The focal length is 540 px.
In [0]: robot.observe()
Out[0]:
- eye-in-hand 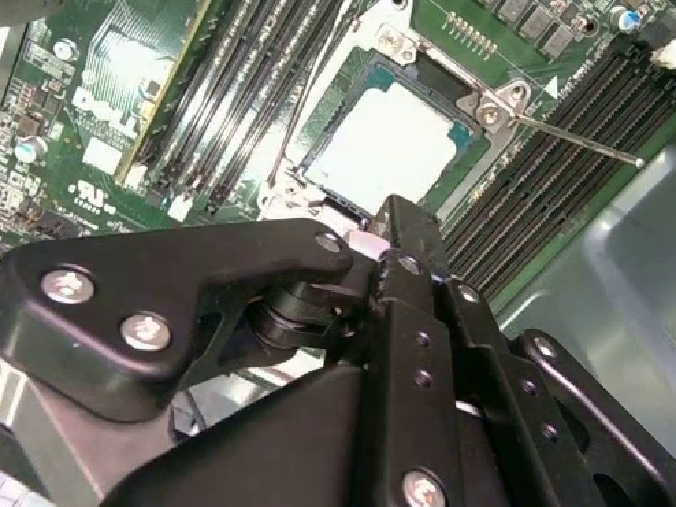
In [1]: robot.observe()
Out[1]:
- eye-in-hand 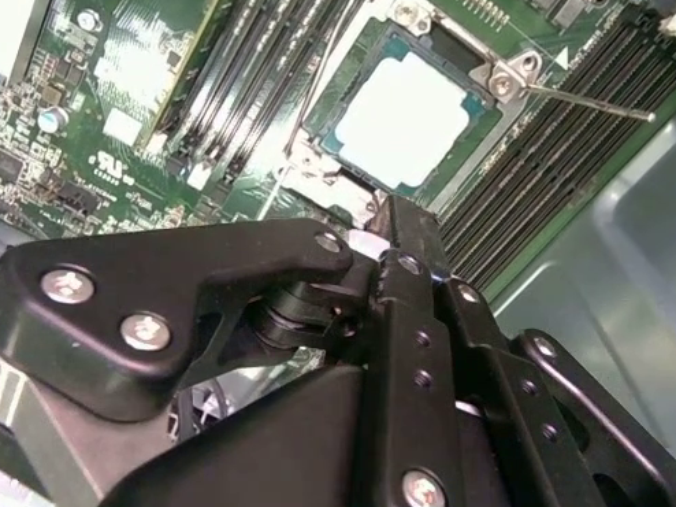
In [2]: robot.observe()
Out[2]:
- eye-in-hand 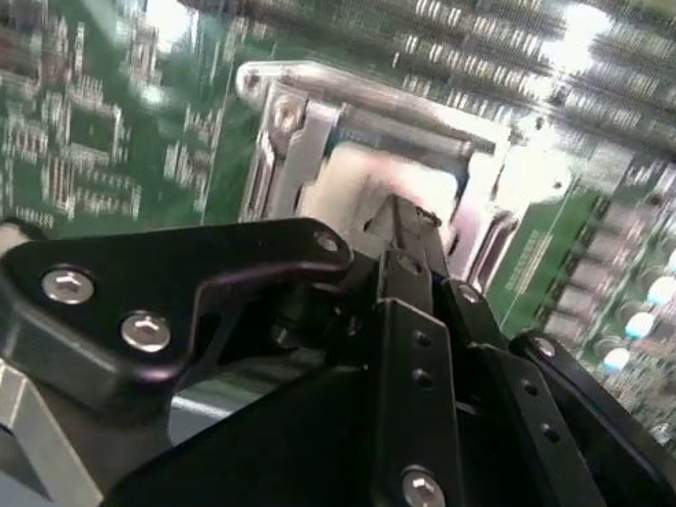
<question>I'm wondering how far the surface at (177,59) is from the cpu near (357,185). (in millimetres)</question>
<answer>approx. 64 millimetres</answer>
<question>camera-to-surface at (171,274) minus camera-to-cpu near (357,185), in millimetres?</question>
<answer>approx. -79 millimetres</answer>
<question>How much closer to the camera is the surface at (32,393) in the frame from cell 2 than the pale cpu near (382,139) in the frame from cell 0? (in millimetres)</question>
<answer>141 millimetres</answer>
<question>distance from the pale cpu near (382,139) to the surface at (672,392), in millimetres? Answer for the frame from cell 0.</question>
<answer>approx. 131 millimetres</answer>
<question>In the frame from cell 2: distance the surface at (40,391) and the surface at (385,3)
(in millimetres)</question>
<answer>approx. 124 millimetres</answer>
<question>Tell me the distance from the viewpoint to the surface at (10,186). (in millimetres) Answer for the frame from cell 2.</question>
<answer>approx. 185 millimetres</answer>
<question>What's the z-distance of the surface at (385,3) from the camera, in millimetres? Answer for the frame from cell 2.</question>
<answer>approx. 145 millimetres</answer>
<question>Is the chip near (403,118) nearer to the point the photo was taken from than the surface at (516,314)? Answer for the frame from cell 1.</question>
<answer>yes</answer>
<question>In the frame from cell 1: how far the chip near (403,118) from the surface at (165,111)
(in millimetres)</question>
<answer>approx. 90 millimetres</answer>
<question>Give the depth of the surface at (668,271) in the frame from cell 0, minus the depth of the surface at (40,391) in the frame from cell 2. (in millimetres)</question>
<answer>116 millimetres</answer>
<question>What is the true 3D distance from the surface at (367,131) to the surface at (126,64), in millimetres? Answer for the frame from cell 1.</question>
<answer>approx. 100 millimetres</answer>
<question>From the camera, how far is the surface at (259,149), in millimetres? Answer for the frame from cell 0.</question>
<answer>approx. 222 millimetres</answer>
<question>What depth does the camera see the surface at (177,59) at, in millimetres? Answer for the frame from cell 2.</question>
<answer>approx. 160 millimetres</answer>
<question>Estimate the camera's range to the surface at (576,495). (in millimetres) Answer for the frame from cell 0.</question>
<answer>approx. 72 millimetres</answer>
